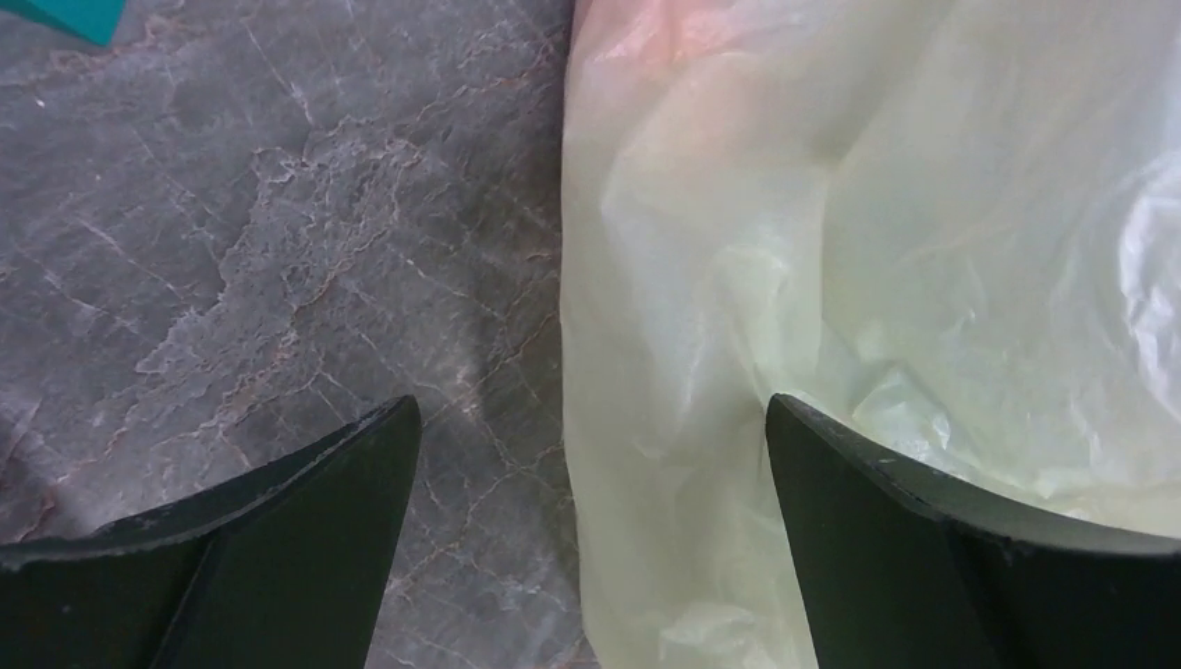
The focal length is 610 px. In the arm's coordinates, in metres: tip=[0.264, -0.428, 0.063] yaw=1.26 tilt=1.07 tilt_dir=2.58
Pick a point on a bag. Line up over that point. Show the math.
Bag: at (871, 187)
Going straight down, the gripper lands at: (528, 413)
Offset right in the picture ≈ 0.072 m
Offset up in the picture ≈ 0.061 m
Picture right, in the arm's axes = (cos(yaw), sin(yaw)) = (cos(1.26), sin(1.26)) = (0.306, 0.952)
Picture up, in the arm's axes = (-sin(yaw), cos(yaw)) = (-0.952, 0.306)
Move = offset right × picture right + offset up × picture up = 0.072 × (0.306, 0.952) + 0.061 × (-0.952, 0.306) = (-0.036, 0.087) m
Goal = tip + move = (0.264, -0.428) + (-0.036, 0.087) = (0.228, -0.341) m
Distance to move = √((-0.036)² + 0.087²) = 0.094 m
Lined up before the move (within 0.02 m)? 0.094 ≥ 0.02, so no
